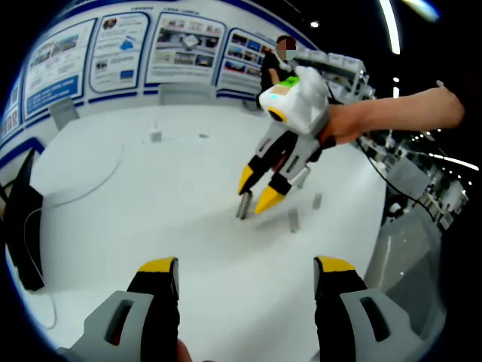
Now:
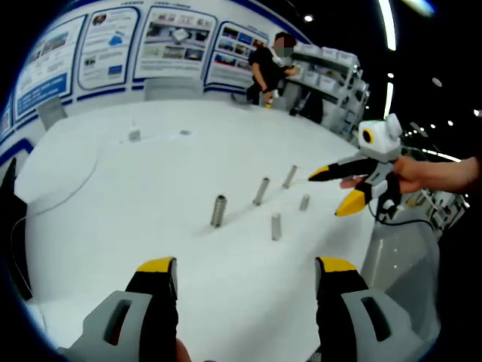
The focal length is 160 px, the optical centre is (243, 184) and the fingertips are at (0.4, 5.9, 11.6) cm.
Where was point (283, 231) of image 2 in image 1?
[297, 228]
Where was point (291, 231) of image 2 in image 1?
[303, 229]
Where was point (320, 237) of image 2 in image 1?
[331, 234]
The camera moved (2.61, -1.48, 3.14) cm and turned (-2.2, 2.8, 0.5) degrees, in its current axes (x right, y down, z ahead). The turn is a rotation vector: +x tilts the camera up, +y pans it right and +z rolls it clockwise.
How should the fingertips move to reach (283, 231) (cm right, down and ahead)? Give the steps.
Same point in image 1: (297, 228)
Lens distortion: too large to triangulate
Depth ≈ 26.7 cm
Right of the camera ≈ 7.1 cm
Down from the camera ≈ 8.2 cm
Offset = (right, down, depth) - fingertips = (7.1, 8.2, 26.7) - (0.4, 5.9, 11.6) = (6.7, 2.3, 15.1) cm
Between the fingers? no
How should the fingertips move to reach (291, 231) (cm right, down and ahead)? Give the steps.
Same point in image 1: (303, 229)
Lens distortion: too large to triangulate
Depth ≈ 27.1 cm
Right of the camera ≈ 8.5 cm
Down from the camera ≈ 8.3 cm
Offset = (right, down, depth) - fingertips = (8.5, 8.3, 27.1) - (0.4, 5.9, 11.6) = (8.1, 2.4, 15.5) cm
Between the fingers? no
